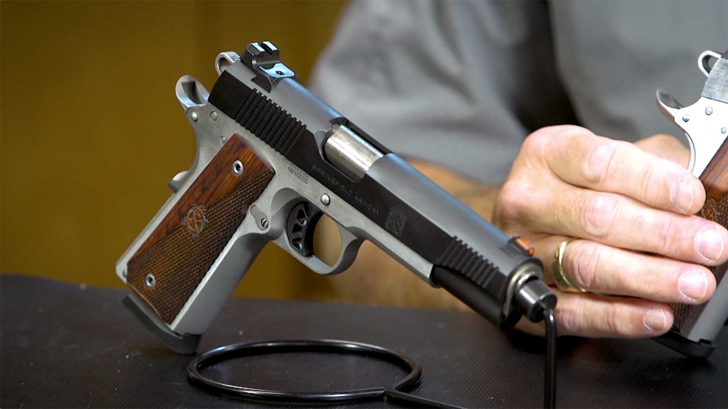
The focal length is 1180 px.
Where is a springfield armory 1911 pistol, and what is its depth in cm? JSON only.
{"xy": [287, 199], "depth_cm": 54.7}
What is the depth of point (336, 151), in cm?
51.7
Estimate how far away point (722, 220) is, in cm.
55.4
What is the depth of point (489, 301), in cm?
47.8
